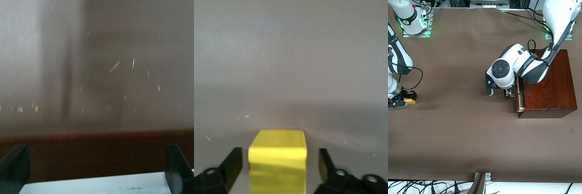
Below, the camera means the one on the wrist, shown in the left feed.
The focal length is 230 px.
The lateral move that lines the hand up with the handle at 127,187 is 0.9in to the right.
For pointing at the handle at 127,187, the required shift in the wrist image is down.
